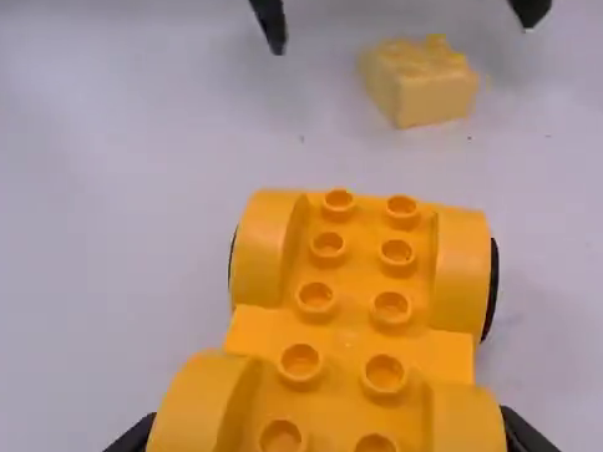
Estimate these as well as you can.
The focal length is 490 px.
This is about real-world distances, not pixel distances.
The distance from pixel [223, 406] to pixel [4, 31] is 288 millimetres.
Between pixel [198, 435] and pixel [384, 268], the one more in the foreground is pixel [198, 435].
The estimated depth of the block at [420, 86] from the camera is 185 millimetres.
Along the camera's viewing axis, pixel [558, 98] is 214 millimetres out.
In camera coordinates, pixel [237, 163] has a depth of 184 millimetres.
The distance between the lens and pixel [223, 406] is 77 millimetres.
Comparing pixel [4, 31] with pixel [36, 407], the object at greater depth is pixel [4, 31].
